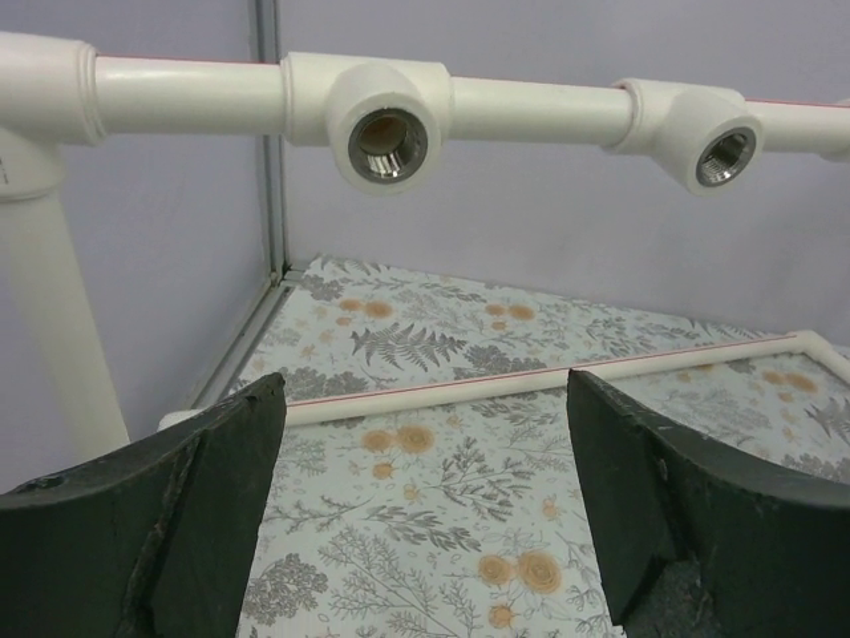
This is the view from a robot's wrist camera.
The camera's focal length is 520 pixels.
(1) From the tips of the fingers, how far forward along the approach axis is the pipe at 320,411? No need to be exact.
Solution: Close to 21 cm.
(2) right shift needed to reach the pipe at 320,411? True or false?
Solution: False
